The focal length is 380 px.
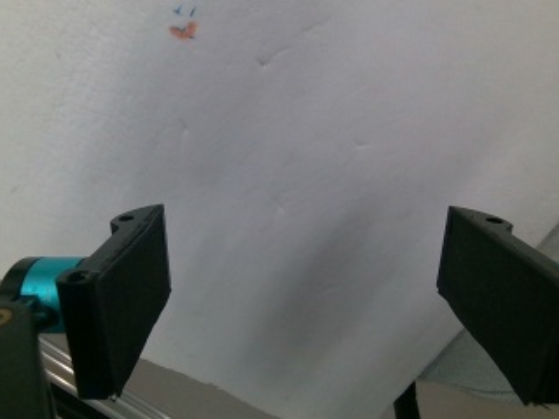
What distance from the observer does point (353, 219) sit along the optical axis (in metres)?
0.14

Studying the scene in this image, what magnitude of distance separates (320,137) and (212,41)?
4.9 cm

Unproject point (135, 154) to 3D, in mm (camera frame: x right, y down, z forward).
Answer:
(-53, -20, 139)

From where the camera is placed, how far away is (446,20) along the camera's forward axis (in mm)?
118

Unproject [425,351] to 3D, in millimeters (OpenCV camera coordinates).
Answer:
(56, 55, 148)

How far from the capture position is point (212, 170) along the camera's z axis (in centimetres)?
13.8

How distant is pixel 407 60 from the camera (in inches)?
4.81

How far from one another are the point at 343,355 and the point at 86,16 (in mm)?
157

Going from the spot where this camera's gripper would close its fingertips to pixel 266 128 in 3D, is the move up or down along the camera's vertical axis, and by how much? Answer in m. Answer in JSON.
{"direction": "up", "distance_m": 0.036}

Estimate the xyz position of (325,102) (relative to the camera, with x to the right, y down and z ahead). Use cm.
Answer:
(1.5, -3.6, 12.8)

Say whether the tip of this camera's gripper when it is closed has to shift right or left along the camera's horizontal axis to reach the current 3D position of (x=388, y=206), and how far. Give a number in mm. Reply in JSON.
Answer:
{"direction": "right", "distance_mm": 32}

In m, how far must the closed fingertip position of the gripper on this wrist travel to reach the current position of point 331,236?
0.03

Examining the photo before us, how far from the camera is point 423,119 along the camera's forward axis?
126 mm

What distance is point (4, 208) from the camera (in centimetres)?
15.0

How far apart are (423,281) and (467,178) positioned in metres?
0.04

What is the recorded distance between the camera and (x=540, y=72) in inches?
4.70

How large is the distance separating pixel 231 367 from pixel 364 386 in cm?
5.5

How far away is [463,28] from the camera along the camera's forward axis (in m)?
0.12

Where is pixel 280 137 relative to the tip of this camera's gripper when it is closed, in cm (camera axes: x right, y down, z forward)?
(-0.6, -3.3, 1.8)

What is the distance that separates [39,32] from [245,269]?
0.373ft

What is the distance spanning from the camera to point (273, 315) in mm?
151

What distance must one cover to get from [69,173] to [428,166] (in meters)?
0.13
